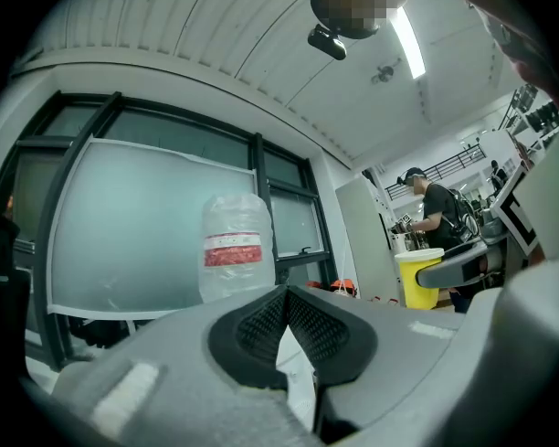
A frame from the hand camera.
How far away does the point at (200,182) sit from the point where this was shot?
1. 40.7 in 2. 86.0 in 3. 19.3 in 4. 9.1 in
1

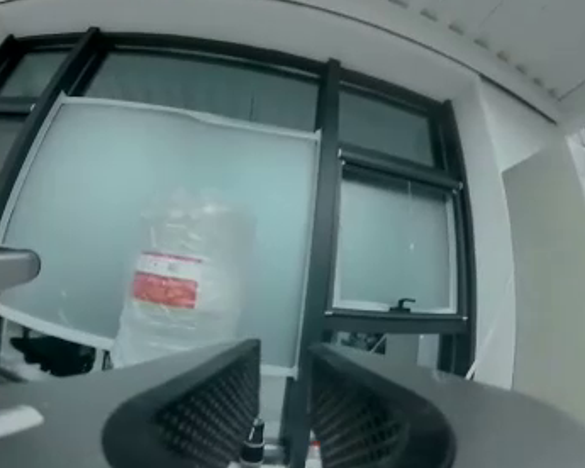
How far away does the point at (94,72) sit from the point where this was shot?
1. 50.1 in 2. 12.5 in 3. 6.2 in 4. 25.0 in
1

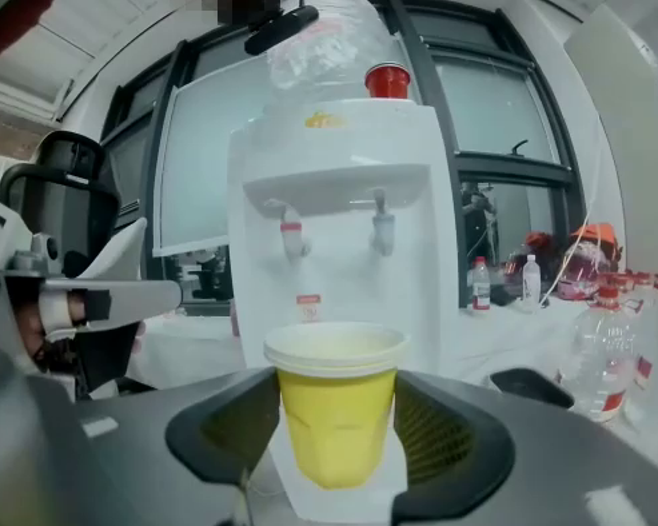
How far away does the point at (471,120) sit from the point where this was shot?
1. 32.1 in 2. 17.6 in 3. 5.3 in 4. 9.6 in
1

